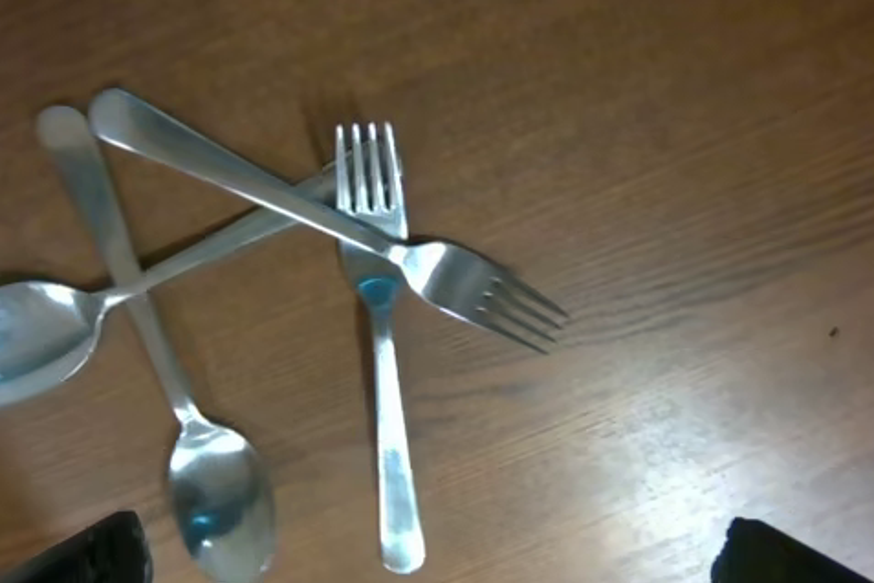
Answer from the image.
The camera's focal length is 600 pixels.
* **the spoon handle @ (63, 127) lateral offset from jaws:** left by 13.6 cm
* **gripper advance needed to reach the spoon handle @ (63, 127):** 15.3 cm
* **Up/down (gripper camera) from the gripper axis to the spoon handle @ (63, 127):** up
